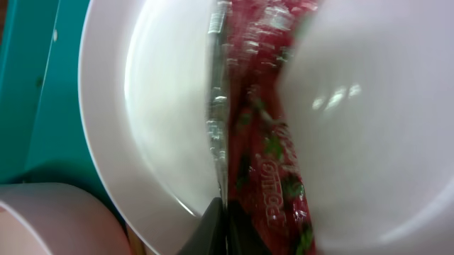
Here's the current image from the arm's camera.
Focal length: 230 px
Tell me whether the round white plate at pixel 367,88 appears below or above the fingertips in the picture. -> The round white plate at pixel 367,88 appears above the fingertips in the picture.
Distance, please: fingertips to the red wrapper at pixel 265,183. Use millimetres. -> Looks like 22 mm.
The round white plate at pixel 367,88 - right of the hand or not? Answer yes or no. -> Yes.
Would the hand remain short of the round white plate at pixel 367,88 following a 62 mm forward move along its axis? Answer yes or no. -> No.
